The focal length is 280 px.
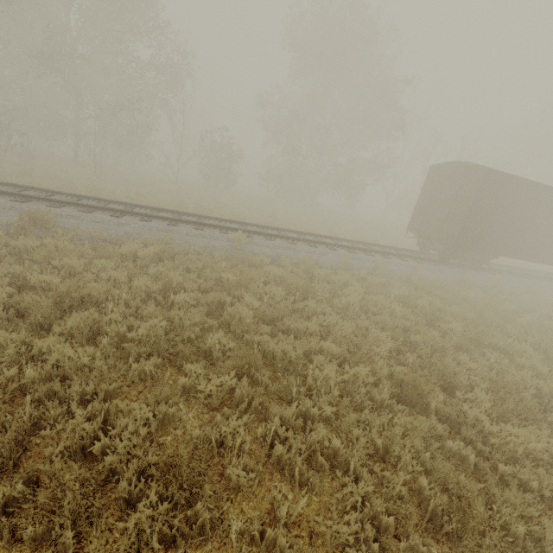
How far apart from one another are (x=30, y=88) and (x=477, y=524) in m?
32.4

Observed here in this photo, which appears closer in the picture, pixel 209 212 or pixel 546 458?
pixel 546 458

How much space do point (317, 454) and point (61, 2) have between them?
2776cm

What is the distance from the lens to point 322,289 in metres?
9.18

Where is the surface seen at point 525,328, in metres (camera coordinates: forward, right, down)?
(8.72, 7.86, 1.65)

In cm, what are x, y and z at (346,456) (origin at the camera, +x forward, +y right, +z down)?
(360, 91, 235)

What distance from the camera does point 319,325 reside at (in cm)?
681

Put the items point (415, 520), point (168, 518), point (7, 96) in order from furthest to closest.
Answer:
1. point (7, 96)
2. point (415, 520)
3. point (168, 518)

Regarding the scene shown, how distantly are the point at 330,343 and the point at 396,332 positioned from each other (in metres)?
2.16

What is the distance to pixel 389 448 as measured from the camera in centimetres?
397

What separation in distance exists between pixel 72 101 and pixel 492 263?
34.7 meters

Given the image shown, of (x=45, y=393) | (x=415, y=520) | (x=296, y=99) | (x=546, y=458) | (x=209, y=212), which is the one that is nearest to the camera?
(x=415, y=520)

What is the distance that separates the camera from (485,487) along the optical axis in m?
3.93

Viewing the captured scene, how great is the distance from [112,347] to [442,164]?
53.8 ft

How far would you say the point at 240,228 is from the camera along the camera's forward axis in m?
11.8

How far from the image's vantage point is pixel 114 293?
6.04 meters

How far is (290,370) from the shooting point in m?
4.84

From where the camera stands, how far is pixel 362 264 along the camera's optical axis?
1194 cm

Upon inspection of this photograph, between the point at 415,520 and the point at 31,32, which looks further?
the point at 31,32

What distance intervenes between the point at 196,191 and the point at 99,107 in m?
8.22

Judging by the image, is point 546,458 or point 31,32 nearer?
point 546,458

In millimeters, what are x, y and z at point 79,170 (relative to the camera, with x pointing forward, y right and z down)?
(20203, -14426, -7734)

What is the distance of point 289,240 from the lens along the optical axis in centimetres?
1232
